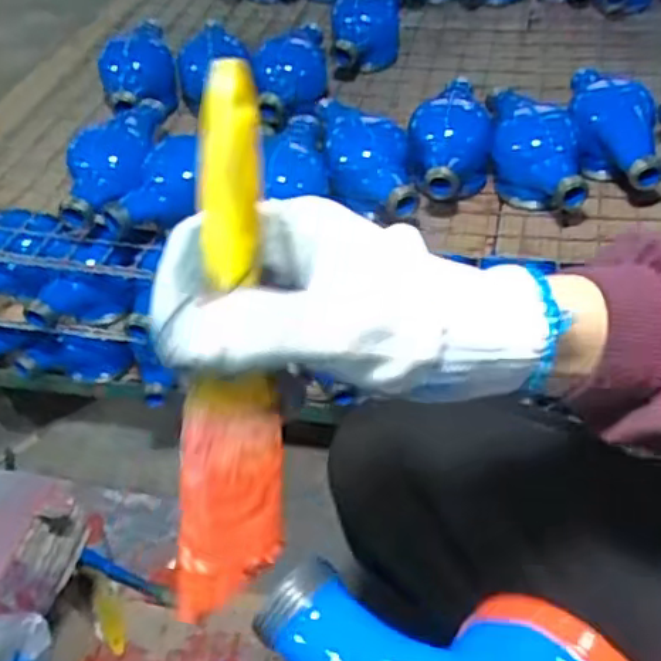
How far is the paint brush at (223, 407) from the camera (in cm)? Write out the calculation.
Edges: (231, 59), (227, 603)
Physical span across the line of sight ≈ 17.7 cm
Span in pixels = sqrt((231 - 227)^2 + (603 - 59)^2) = 544 px
Focal length ≈ 790 px
Distance from the camera = focal length * physical span / span in pixels = 790 * 17.7 / 544 = 25.7 cm
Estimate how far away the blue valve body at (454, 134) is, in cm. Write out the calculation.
Edges: (453, 81), (453, 203)
Physical span across the line of sight ≈ 12.6 cm
Span in pixels = 203 - 81 = 122 px
Distance from the camera = focal length * physical span / span in pixels = 790 * 12.6 / 122 = 81.6 cm
